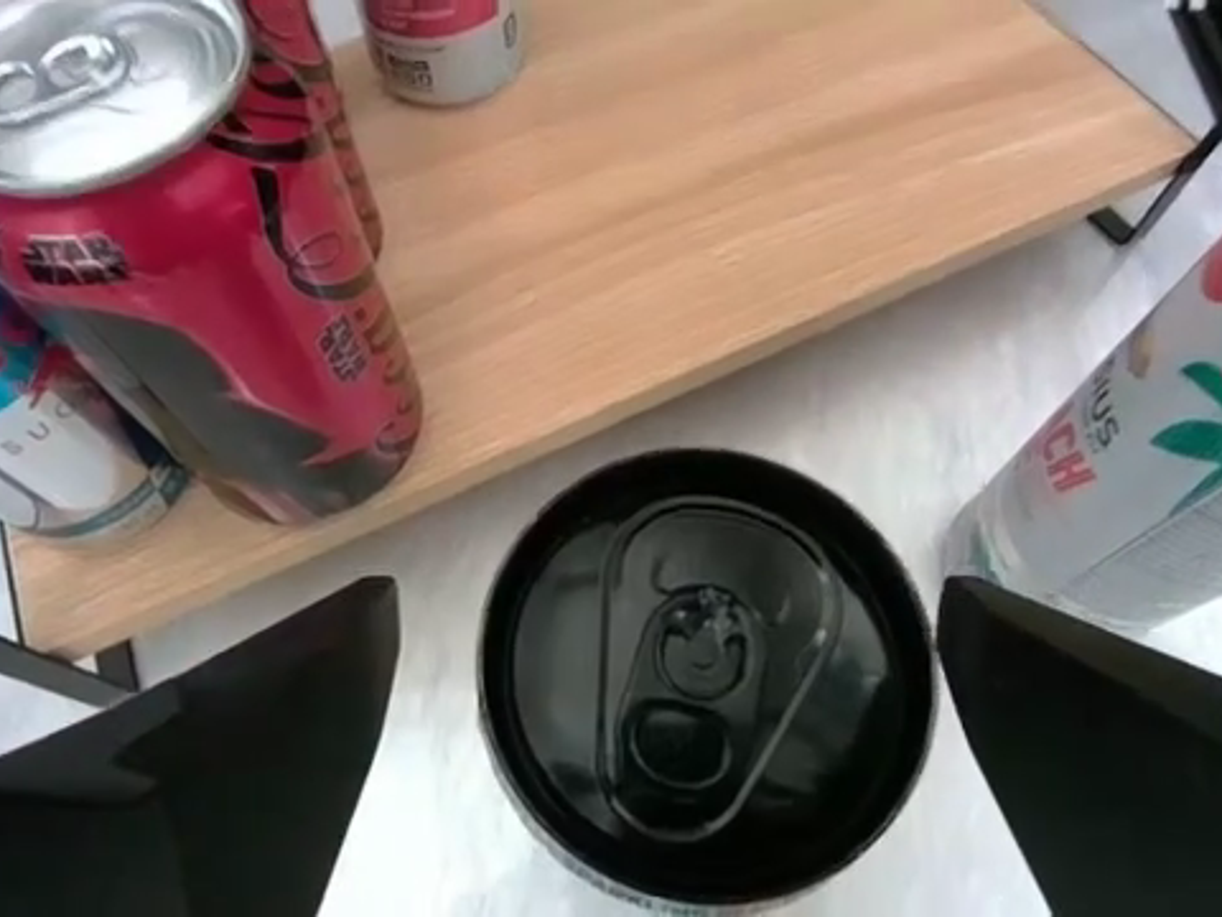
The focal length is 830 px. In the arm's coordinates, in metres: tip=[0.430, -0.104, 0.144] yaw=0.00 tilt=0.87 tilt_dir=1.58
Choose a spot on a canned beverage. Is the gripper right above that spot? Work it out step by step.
Canned beverage: pixel (123, 136)
Spot straight below the gripper: (651, 659)
Error right in the picture ≈ -0.081 m
Error up in the picture ≈ 0.068 m
Picture right, in the arm's axes = (cos(yaw), sin(yaw)) = (cos(0.00), sin(0.00)) = (1.000, 0.000)
Picture up, in the arm's axes = (-sin(yaw), cos(yaw)) = (0.000, 1.000)
Move = error right * picture right + error up * picture up = -0.081 * (1.000, 0.000) + 0.068 * (0.000, 1.000) = (-0.081, 0.068) m
Target = tip + move = (0.430, -0.104) + (-0.081, 0.068) = (0.349, -0.036) m
Length of the move = sqrt((-0.081)^2 + 0.068^2) = 0.106 m
Lined up (within 0.02 m)? 0.106 >= 0.02, so no
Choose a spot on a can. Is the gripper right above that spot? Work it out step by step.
Can: pixel (444, 42)
Spot straight below the gripper: (651, 659)
Error right in the picture ≈ -0.058 m
Error up in the picture ≈ 0.220 m
Picture right, in the arm's axes = (cos(yaw), sin(yaw)) = (cos(0.00), sin(0.00)) = (1.000, 0.000)
Picture up, in the arm's axes = (-sin(yaw), cos(yaw)) = (0.000, 1.000)
Move = error right * picture right + error up * picture up = -0.058 * (1.000, 0.000) + 0.220 * (0.000, 1.000) = (-0.058, 0.220) m
Target = tip + move = (0.430, -0.104) + (-0.058, 0.220) = (0.372, 0.116) m
Length of the move = sqrt((-0.058)^2 + 0.220^2) = 0.228 m
Lined up (within 0.02 m)? 0.228 >= 0.02, so no
